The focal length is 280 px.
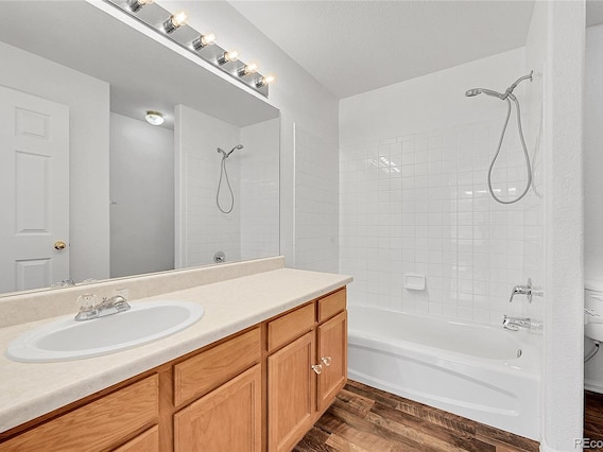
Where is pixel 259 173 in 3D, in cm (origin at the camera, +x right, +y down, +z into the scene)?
(-29, -37, 196)

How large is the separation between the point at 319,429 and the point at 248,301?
97 centimetres

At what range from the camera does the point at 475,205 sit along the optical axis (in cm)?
232

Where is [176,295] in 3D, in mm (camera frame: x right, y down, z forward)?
(-569, 317, 1279)

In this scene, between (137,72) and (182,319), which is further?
(137,72)

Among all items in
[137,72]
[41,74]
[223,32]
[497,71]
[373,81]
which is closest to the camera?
[41,74]

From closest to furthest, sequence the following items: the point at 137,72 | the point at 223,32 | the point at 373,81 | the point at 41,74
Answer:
the point at 41,74
the point at 137,72
the point at 223,32
the point at 373,81

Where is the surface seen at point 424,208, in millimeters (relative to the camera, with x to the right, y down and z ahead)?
(1115, -159, 2543)

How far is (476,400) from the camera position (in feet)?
5.35

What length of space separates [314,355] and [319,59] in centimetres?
221

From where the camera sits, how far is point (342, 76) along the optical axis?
101 inches

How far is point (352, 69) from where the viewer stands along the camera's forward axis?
245 cm

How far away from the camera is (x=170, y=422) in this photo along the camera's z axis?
0.78 m

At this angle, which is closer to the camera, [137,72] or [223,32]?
[137,72]

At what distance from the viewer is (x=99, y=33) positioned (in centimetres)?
114

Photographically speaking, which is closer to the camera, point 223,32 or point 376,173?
point 223,32

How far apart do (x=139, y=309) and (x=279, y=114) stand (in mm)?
1625

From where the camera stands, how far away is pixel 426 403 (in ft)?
5.80

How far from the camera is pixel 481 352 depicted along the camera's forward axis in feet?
7.08

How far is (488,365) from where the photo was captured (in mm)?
1600

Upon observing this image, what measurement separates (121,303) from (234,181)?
978mm

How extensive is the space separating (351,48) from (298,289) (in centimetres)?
190

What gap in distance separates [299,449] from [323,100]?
271 cm
